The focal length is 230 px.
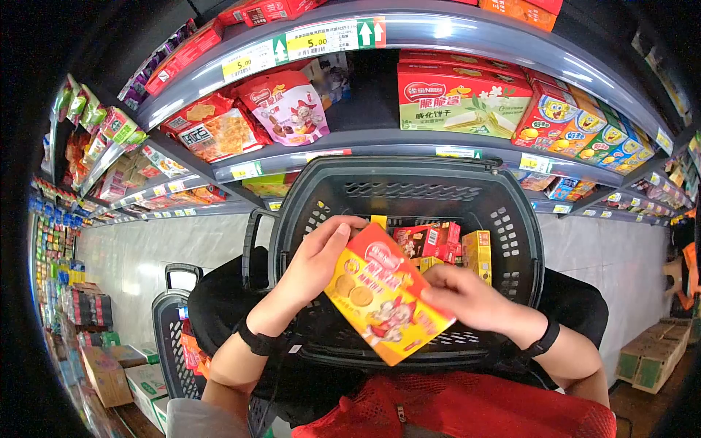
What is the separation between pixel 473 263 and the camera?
49.8 cm

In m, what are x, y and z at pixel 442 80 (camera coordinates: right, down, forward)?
(0.108, -0.236, 0.271)

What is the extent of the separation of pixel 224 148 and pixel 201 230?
2.500 ft

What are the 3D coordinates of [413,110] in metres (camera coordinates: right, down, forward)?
(0.073, -0.217, 0.346)

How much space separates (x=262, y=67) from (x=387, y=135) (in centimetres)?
27.4

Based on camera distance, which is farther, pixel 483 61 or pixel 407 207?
pixel 407 207

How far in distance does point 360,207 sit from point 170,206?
1013 millimetres

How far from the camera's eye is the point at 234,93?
0.913ft

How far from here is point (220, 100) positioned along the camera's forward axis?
26.8cm

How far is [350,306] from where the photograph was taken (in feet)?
0.794

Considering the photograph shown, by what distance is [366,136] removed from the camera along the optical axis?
16.14 inches

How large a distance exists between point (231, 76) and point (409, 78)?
0.253m

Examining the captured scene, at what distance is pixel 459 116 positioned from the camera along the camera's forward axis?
1.113ft

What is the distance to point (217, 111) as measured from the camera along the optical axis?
0.296 metres

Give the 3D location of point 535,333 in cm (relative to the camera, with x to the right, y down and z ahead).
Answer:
(18.9, 11.3, 18.9)

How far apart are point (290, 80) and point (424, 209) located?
0.463m

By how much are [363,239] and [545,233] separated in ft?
2.836

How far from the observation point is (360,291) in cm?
24.0

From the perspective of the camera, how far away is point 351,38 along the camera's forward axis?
159 millimetres
